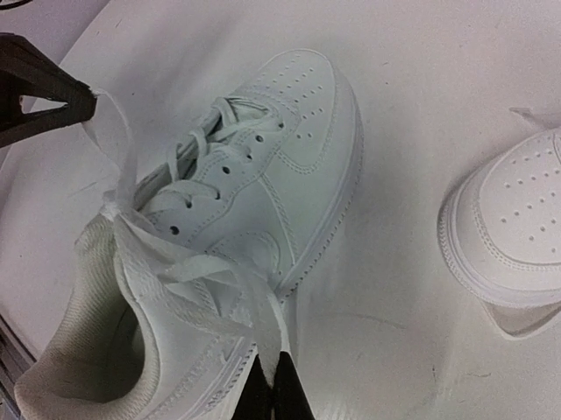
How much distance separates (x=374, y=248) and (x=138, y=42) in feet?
1.398

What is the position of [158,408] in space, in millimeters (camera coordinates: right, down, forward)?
(-52, 88, 108)

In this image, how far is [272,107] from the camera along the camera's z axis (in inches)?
6.17

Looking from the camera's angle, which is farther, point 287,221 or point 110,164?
point 110,164

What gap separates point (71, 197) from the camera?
0.955 ft

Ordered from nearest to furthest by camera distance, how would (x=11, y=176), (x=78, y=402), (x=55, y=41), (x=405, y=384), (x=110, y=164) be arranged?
(x=78, y=402) → (x=405, y=384) → (x=110, y=164) → (x=11, y=176) → (x=55, y=41)

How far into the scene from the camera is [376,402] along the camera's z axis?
0.149 meters

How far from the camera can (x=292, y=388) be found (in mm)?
70

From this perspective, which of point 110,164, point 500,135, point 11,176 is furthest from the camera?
point 11,176

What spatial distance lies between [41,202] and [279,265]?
34.6 centimetres

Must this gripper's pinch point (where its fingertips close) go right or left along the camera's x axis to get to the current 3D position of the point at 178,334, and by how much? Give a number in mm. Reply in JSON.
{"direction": "left", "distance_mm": 40}

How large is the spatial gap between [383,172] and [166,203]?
14.5cm

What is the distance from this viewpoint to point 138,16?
41.6cm

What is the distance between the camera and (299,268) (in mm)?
168

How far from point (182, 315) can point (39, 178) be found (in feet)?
1.246

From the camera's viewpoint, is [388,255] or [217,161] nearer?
[217,161]

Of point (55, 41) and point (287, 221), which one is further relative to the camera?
point (55, 41)

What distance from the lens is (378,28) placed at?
0.246m

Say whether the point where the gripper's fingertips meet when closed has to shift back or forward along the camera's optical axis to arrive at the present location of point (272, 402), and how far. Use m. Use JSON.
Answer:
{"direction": "back", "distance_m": 0.024}

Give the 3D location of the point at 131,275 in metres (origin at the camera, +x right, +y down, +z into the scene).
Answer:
(-0.050, 0.022, 0.095)

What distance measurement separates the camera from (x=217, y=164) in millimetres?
136

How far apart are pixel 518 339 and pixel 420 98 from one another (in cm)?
18.8

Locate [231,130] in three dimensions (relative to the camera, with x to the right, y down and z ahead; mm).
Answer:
(-21, -40, 148)

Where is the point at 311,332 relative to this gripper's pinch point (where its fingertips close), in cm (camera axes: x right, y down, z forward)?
(2.1, 2.4, 8.2)

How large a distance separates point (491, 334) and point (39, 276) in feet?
1.378

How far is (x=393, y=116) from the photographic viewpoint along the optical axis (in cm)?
21.0

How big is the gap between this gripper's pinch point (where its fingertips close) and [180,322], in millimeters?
42
